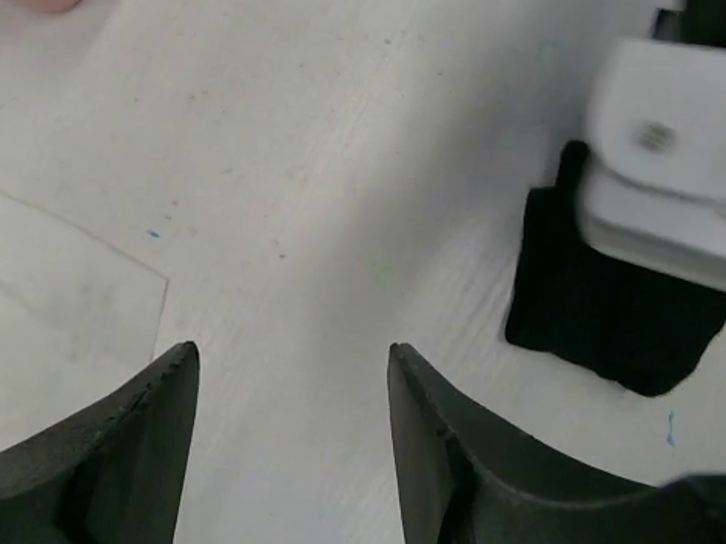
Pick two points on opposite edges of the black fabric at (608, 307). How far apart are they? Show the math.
Physical size ≈ 9.8 cm
Endpoints: (524, 220), (680, 380)
Apparent size = sqrt((680 - 524)^2 + (380 - 220)^2) = 223 px
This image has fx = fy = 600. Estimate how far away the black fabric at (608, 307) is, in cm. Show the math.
Distance from the camera = focal length * physical size / apparent size = 600 * 9.8 / 223 = 26.4 cm
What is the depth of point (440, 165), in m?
0.29
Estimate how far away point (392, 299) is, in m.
0.29
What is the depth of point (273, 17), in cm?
29.7
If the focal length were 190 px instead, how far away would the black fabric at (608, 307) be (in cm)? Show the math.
Distance from the camera = focal length * physical size / apparent size = 190 * 9.8 / 223 = 8.3 cm
